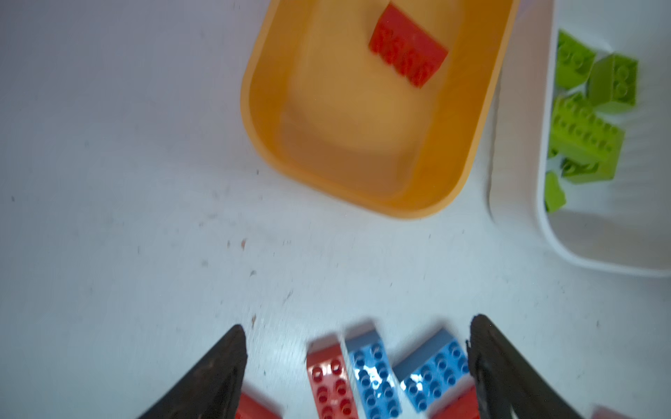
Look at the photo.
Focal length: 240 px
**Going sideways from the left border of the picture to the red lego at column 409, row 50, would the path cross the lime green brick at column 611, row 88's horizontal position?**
no

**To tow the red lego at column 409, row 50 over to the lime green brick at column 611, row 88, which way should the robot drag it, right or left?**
right

